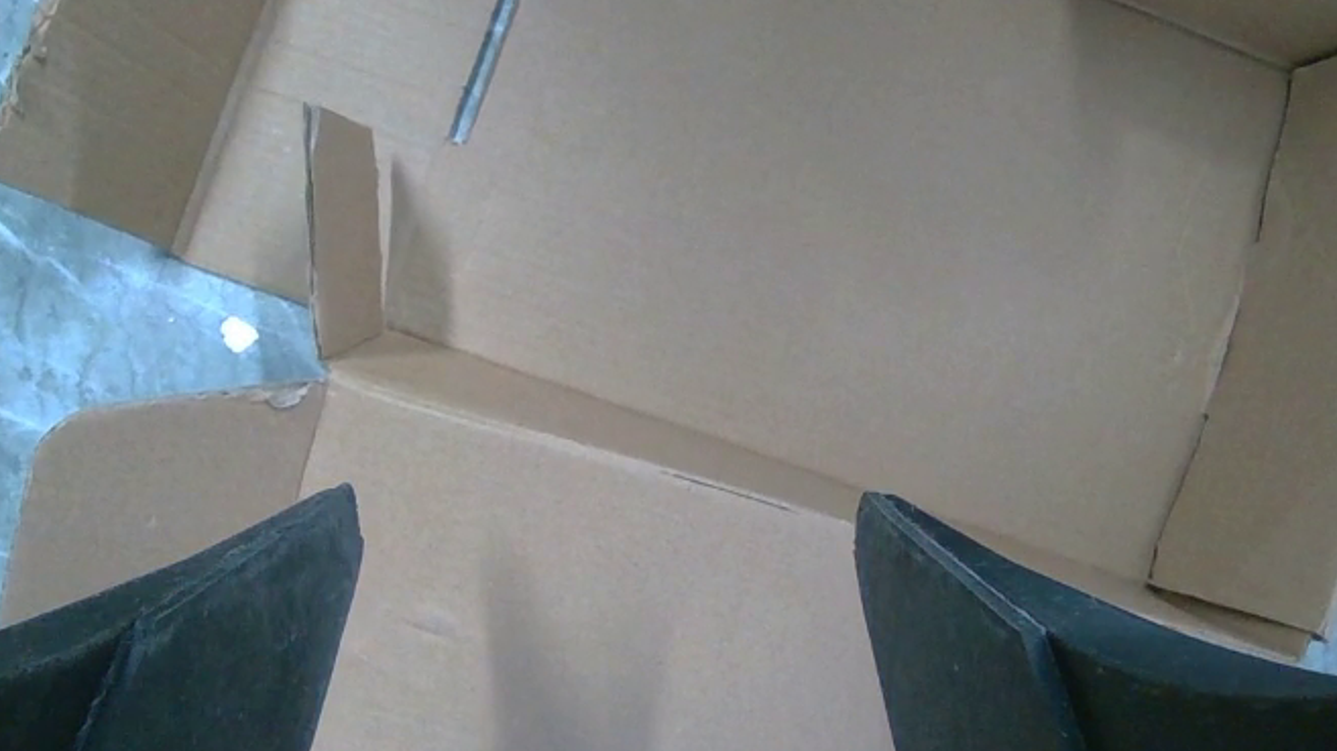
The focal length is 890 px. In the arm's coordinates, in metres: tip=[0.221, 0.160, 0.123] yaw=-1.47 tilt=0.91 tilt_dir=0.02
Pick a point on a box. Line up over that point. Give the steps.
Box: at (945, 216)
Spot straight below the gripper: (590, 495)
Gap right in the picture ≈ 0.113 m
Gap up in the picture ≈ 0.083 m
Picture right, in the arm's axes = (cos(yaw), sin(yaw)) = (cos(-1.47), sin(-1.47)) = (0.101, -0.995)
Picture up, in the arm's axes = (-sin(yaw), cos(yaw)) = (0.995, 0.101)
Move = gap right × picture right + gap up × picture up = 0.113 × (0.101, -0.995) + 0.083 × (0.995, 0.101) = (0.094, -0.104) m
Target = tip + move = (0.221, 0.160) + (0.094, -0.104) = (0.315, 0.056) m
Distance to move = √(0.094² + (-0.104)²) = 0.140 m
Lined up already (within 0.02 m)? 0.140 ≥ 0.02, so no
